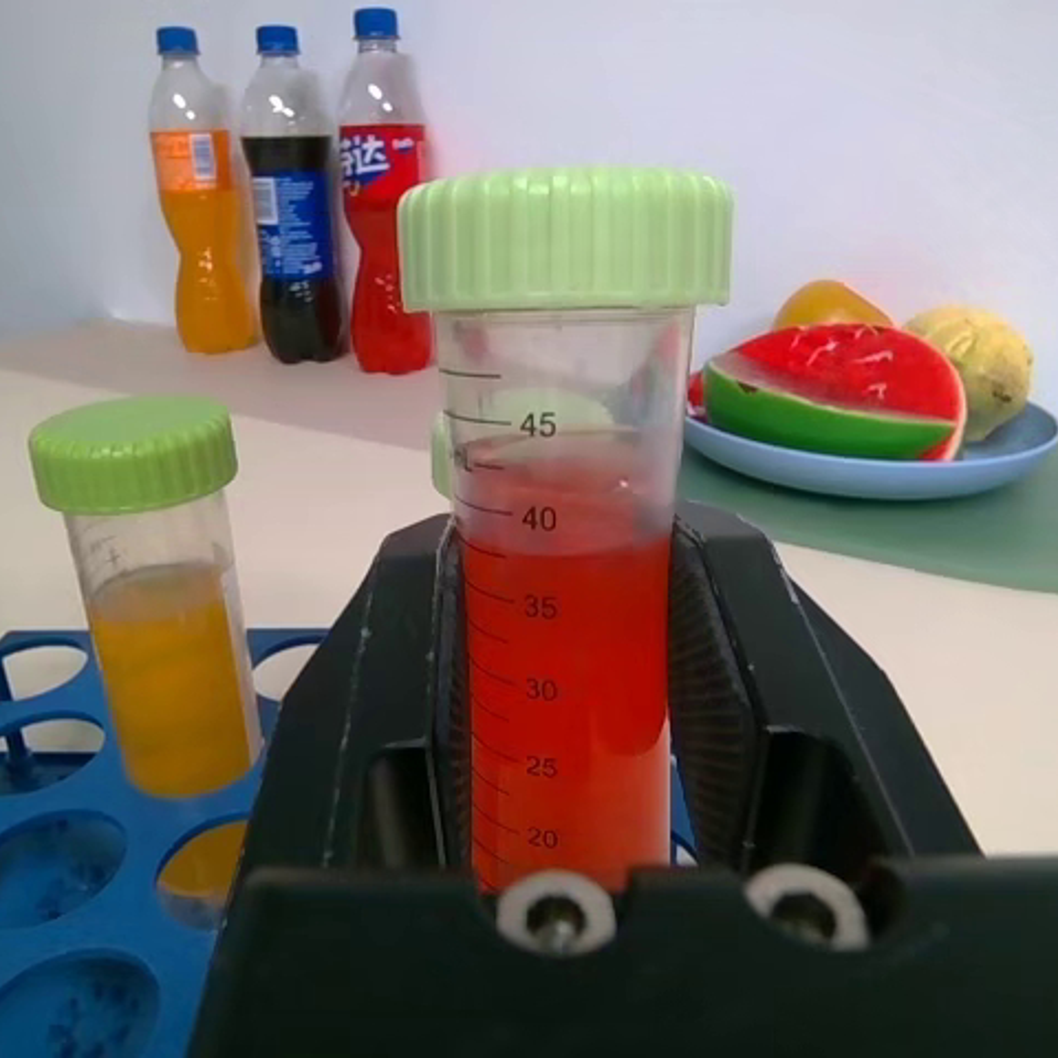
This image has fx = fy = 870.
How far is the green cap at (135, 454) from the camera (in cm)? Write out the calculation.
Actual size ~ 3.4 cm
Edges: (33, 471), (233, 438)
Size in pixels = sqrt((233 - 33)**2 + (471 - 438)**2) = 203 px
Depth = focal length * actual size / size in pixels = 870 * 3.4 / 203 = 14.6 cm
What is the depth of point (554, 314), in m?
0.080
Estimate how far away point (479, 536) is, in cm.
9.3
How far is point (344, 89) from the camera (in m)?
0.641
